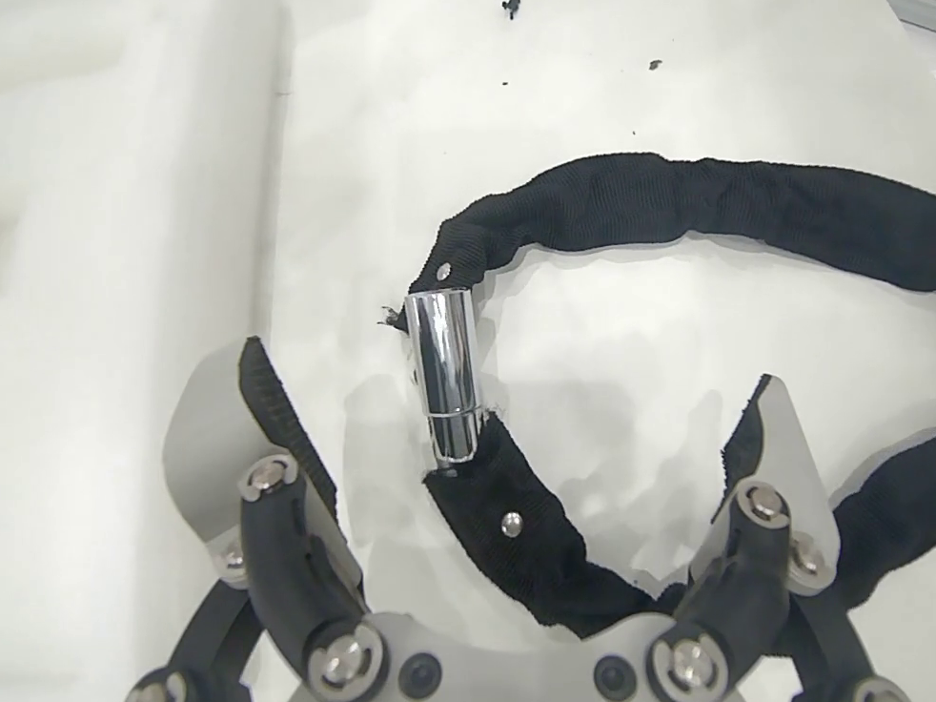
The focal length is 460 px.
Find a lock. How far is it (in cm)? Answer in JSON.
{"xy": [443, 380], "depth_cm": 12.6}
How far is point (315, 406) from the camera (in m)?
0.16
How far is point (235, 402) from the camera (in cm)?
9.0
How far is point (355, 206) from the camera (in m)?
0.19
